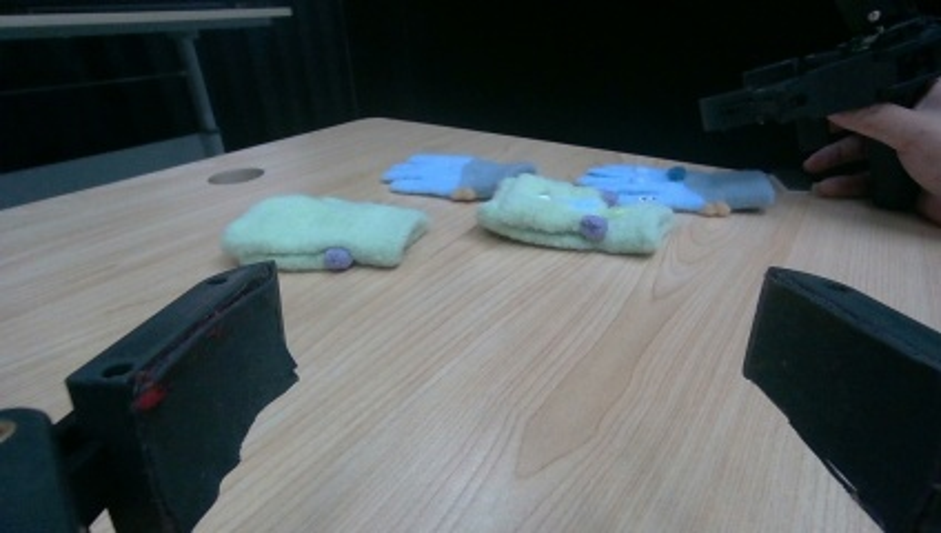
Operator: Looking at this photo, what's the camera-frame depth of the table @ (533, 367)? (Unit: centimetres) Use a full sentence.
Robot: From the lens, the table @ (533, 367) is about 20.2 centimetres away.
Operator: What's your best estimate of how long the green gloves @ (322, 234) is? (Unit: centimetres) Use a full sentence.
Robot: The longest measurement of the green gloves @ (322, 234) is around 11.8 centimetres.
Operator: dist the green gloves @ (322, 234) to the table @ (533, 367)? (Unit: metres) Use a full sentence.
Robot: Measured in 3D, the distance from the green gloves @ (322, 234) to the table @ (533, 367) is 0.151 metres.
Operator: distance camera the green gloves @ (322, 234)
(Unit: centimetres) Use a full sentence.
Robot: The depth of the green gloves @ (322, 234) is 28.2 centimetres.
